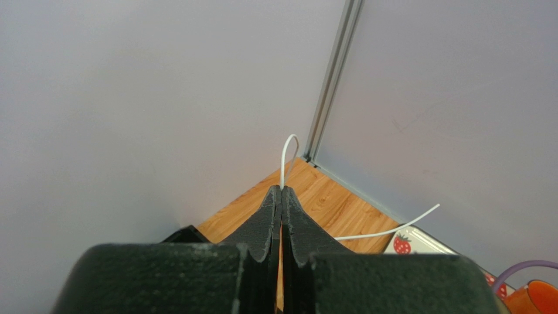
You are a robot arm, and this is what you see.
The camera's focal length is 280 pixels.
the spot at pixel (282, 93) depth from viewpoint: 0.599 m
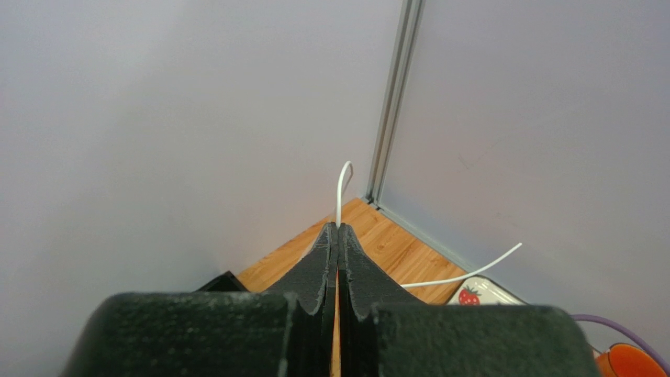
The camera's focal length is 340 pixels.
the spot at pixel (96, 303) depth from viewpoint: 0.473 m
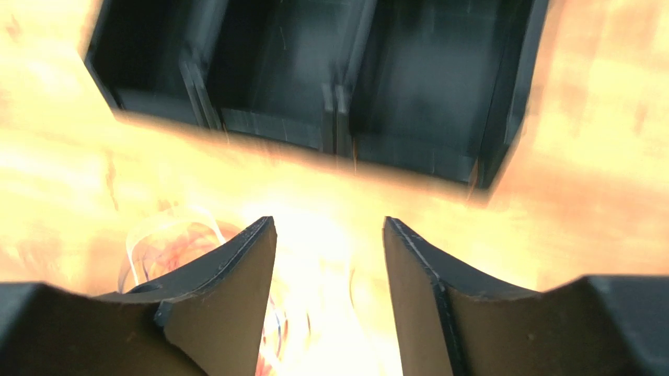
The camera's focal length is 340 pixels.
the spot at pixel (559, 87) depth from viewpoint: 0.266 m
